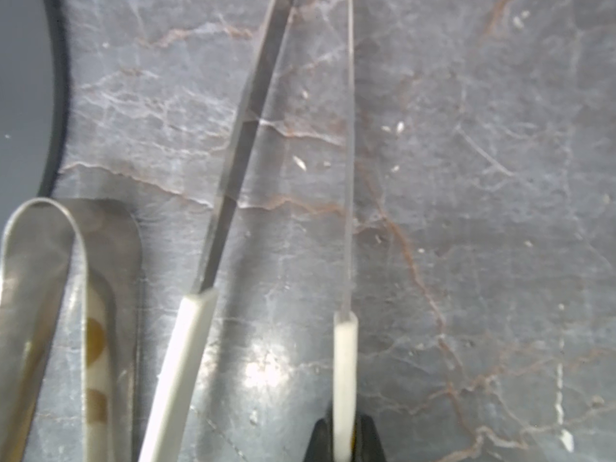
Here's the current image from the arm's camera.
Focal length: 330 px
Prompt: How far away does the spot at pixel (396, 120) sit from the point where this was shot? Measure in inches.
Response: 3.3 in

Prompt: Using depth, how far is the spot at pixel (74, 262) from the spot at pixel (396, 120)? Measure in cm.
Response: 10.3 cm

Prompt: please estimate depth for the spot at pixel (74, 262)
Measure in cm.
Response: 10.7 cm

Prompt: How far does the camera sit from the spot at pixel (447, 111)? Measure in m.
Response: 0.082 m

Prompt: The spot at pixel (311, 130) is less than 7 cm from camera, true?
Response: No

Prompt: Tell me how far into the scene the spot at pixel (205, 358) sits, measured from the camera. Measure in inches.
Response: 4.0 in

